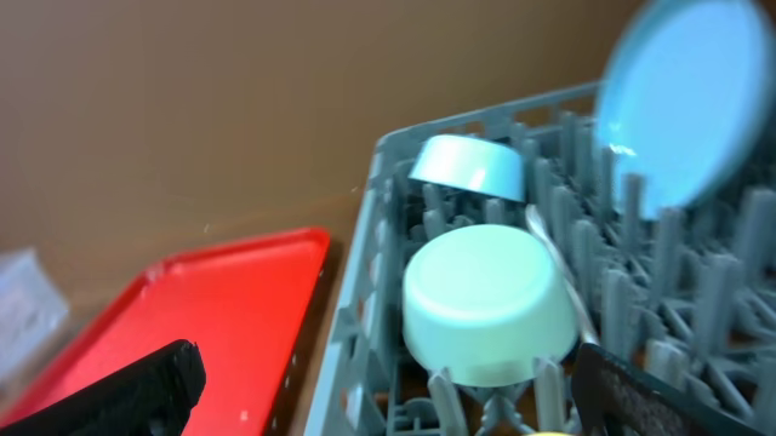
[request] Does the bowl at (486, 302) stretch wider than 2 inches?
A) Yes
B) No
[reply] A
[request] What's the depth to the bowl at (486, 302)?
A) 20.0 inches
B) 8.8 inches
C) 13.3 inches
D) 30.3 inches
[reply] B
[request] For the red tray at (182, 327) and the plate at (685, 103), which is farther from the camera?
A) the red tray
B) the plate
[reply] A
